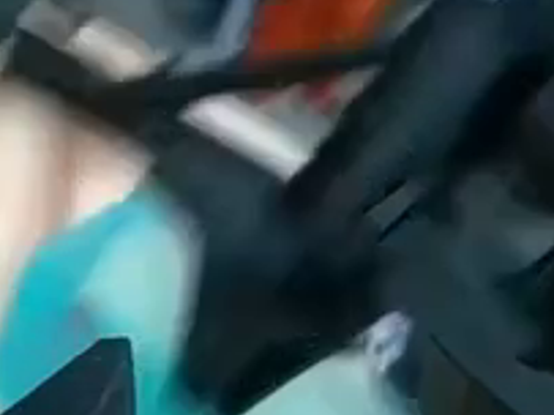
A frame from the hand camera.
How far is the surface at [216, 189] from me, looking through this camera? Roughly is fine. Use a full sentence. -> The surface at [216, 189] has a depth from the camera of 12 in.
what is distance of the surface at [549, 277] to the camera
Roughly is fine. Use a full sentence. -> The depth of the surface at [549, 277] is 13 in.
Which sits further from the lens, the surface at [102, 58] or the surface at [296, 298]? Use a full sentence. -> Of the surface at [296, 298] and the surface at [102, 58], the one sitting further away is the surface at [102, 58].
